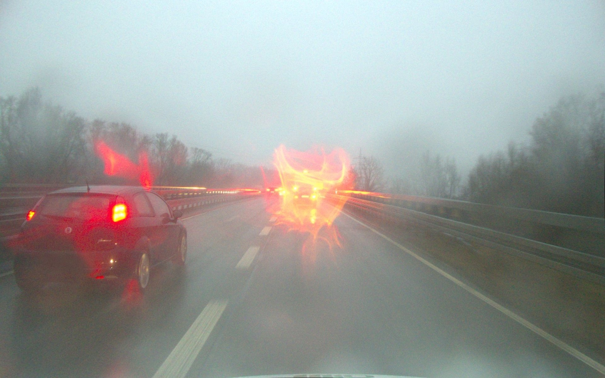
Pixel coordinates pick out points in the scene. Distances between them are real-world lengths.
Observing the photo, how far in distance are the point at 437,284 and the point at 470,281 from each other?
2.72 ft

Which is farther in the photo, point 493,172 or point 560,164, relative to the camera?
point 493,172

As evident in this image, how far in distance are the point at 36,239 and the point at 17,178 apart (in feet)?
2.16

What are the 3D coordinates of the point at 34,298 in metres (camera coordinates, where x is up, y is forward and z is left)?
(-1.14, 5.39, 2.89)

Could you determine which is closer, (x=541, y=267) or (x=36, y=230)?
(x=36, y=230)

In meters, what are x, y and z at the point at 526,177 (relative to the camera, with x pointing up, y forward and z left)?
(0.24, 15.27, -6.56)

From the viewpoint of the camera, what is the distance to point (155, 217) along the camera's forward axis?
792 cm

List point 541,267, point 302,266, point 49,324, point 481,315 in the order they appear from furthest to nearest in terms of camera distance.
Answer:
point 302,266 → point 541,267 → point 481,315 → point 49,324

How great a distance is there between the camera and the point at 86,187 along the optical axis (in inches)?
230

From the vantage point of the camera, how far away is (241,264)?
971 centimetres

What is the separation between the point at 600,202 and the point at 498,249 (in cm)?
439

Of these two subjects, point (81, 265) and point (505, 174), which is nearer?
point (81, 265)

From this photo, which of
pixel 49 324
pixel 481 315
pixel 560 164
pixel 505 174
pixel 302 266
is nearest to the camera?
pixel 49 324

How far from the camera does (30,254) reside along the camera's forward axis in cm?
543

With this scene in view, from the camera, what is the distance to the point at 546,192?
13897 millimetres

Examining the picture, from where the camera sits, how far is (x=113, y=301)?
5873 mm

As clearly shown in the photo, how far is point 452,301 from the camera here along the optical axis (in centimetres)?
692

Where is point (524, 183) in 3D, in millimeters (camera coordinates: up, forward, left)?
(67, 15843, -6748)

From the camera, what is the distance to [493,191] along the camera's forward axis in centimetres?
1593

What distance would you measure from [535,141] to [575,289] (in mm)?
8489

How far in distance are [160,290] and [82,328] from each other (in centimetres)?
204

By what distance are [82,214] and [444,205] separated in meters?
10.0

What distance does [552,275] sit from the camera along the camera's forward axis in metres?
8.23
